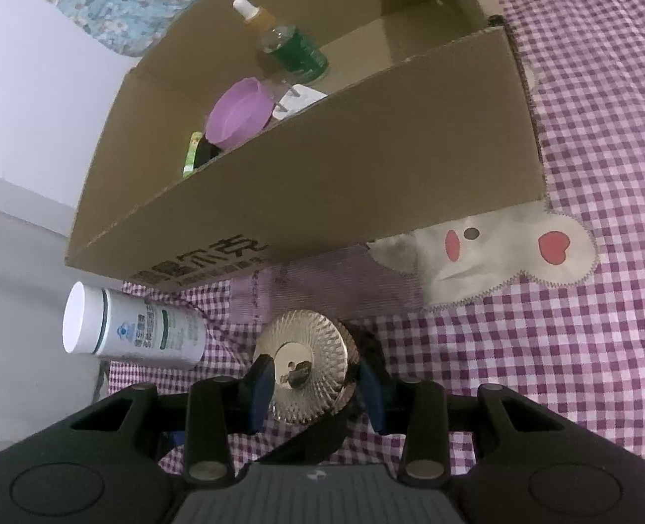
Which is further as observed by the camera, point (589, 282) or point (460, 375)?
point (460, 375)

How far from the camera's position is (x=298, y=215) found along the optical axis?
178 mm

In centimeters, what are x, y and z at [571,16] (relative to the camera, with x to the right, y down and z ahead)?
(16.7, -16.6, 16.4)

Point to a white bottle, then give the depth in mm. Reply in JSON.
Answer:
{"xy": [131, 326], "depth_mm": 227}

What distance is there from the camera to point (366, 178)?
146 mm

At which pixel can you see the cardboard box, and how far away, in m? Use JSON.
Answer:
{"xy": [370, 170], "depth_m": 0.140}

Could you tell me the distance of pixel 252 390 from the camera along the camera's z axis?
99 millimetres

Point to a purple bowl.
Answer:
(238,113)

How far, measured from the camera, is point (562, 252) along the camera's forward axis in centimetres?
14.7

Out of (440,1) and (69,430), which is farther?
(440,1)

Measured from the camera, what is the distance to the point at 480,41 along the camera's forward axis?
78 millimetres

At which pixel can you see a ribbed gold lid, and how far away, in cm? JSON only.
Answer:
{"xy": [315, 349], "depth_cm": 14.2}

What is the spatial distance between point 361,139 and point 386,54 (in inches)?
7.01

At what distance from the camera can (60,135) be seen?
2.374 ft

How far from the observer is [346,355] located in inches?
5.26

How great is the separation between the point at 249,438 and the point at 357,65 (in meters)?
0.286

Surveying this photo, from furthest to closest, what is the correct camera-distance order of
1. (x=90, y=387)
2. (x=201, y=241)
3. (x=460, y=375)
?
(x=90, y=387), (x=201, y=241), (x=460, y=375)

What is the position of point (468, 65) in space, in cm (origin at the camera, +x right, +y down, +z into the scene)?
(4.0, -5.4, 8.6)

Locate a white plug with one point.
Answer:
[303,98]

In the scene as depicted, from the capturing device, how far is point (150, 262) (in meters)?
0.237

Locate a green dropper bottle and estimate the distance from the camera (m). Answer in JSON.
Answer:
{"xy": [295, 48], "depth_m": 0.254}

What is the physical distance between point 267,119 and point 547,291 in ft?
0.829

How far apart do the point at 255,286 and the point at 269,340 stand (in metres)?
0.108
